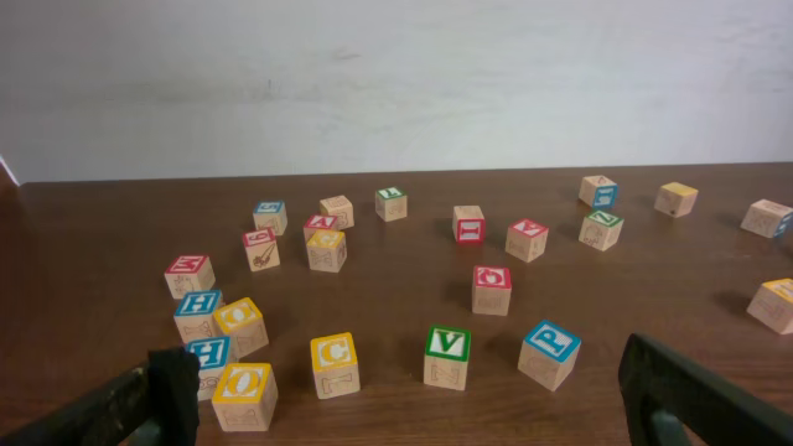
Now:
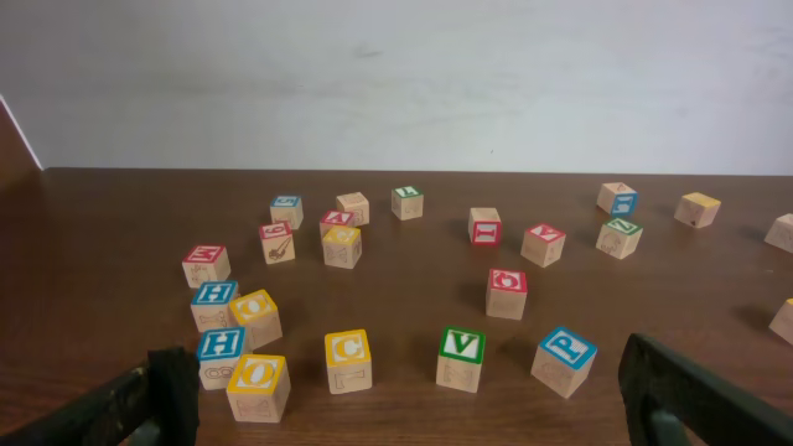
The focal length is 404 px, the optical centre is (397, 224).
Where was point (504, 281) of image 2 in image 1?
[489, 278]
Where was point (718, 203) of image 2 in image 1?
[695, 192]
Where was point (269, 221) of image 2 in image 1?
[253, 228]
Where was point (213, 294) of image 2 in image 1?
[197, 304]
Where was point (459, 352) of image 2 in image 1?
[445, 351]
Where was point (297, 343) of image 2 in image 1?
[284, 350]
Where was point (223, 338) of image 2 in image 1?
[208, 349]
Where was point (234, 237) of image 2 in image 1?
[217, 245]
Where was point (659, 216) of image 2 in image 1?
[640, 207]
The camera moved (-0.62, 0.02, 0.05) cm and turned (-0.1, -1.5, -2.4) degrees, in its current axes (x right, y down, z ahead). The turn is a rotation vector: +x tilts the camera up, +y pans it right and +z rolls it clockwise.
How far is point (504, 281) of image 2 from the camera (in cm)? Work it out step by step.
In image 1: (489, 278)
Lens distortion: small
Corrected for the turn = (489, 278) rotated by (0.1, 1.5, 2.4) degrees = (498, 282)
Shift in x = 498 − 504 = -6 px, too small to triangulate
Estimated depth ≈ 34.4 cm
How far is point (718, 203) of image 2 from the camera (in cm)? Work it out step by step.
In image 1: (695, 192)
Lens distortion: small
Corrected for the turn = (695, 192) rotated by (0.1, 1.5, 2.4) degrees = (713, 204)
Shift in x = 713 − 718 = -5 px, too small to triangulate
Estimated depth ≈ 47.5 cm
